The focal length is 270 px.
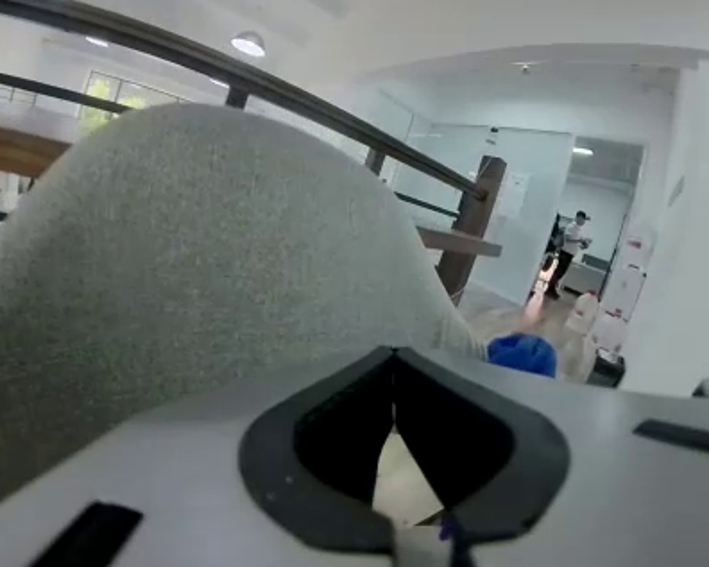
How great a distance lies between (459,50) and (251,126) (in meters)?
2.52

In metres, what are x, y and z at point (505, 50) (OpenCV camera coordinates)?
(1.141, -1.725, 1.374)

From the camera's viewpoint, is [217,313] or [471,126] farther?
[471,126]

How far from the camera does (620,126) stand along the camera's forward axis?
1.96 metres

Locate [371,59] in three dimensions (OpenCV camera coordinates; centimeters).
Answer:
(14.6, -261.9, 250.9)

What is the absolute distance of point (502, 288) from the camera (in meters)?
3.40

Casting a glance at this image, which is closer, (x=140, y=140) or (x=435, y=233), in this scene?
(x=140, y=140)

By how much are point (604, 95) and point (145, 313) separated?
4237 millimetres

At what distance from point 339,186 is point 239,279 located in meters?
0.11

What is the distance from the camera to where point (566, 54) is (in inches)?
43.61

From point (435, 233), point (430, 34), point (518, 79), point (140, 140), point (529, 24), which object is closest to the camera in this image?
point (140, 140)

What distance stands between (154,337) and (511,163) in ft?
13.51

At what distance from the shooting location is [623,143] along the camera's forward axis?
2.03 m

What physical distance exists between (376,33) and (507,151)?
243.6 cm

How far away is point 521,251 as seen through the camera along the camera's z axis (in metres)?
3.15

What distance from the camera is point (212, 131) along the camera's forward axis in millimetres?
147

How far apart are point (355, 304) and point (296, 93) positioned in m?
0.80

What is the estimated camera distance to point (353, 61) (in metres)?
2.77

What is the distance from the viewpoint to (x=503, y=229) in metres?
3.31

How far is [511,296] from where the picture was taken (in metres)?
3.31

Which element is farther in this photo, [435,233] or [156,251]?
[435,233]

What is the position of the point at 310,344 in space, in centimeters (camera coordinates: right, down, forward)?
(-3.6, 5.0, 22.7)

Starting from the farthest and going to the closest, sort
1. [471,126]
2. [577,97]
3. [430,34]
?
[471,126] → [577,97] → [430,34]
